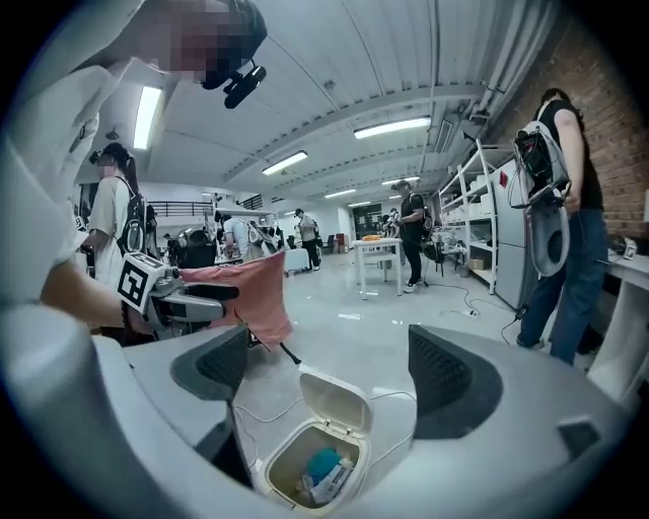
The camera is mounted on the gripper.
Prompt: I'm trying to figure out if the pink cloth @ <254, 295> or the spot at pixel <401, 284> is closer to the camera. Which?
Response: the pink cloth @ <254, 295>

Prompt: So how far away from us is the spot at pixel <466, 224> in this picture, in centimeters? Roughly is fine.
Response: 218 cm

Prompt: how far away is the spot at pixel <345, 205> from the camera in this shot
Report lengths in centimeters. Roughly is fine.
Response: 512 cm

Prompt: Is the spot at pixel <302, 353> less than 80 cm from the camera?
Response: nope

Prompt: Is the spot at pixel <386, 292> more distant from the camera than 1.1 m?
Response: yep

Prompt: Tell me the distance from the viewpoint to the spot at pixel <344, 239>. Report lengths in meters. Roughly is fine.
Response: 4.93 m

